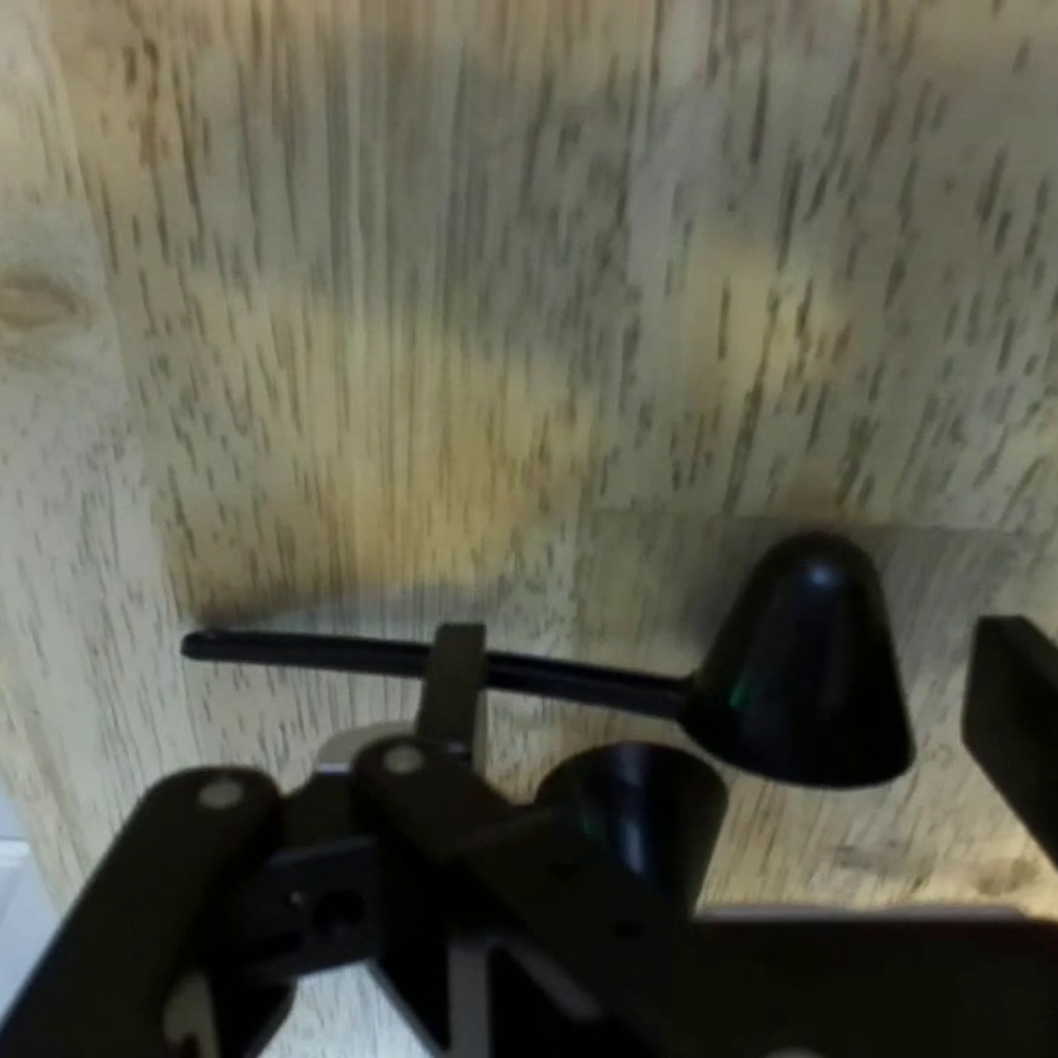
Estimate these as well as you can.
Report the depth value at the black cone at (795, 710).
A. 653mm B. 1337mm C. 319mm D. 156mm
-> D. 156mm
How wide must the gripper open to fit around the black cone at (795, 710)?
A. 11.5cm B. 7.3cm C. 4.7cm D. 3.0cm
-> D. 3.0cm
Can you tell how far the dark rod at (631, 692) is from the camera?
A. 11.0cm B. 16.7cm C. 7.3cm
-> B. 16.7cm
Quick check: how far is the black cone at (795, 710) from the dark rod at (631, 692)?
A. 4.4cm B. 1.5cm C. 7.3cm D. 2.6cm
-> D. 2.6cm
